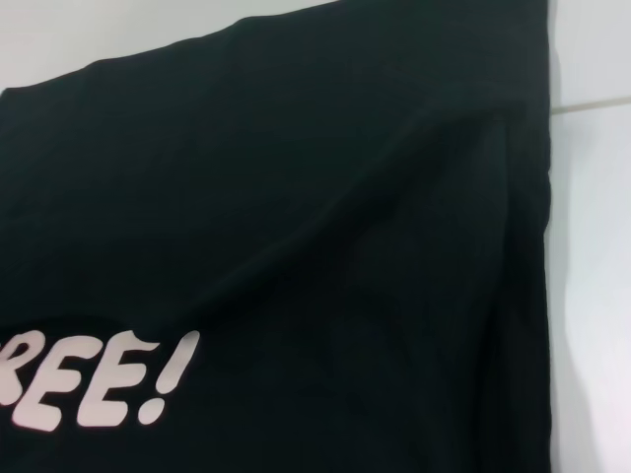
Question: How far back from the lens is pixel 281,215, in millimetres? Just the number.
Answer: 337

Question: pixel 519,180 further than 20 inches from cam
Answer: no

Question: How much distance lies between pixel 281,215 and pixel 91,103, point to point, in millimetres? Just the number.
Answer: 273

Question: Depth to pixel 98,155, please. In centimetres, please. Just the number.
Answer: 45.7

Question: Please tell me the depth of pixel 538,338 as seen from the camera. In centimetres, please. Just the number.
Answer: 23.6

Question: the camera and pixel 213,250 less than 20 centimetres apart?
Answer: no

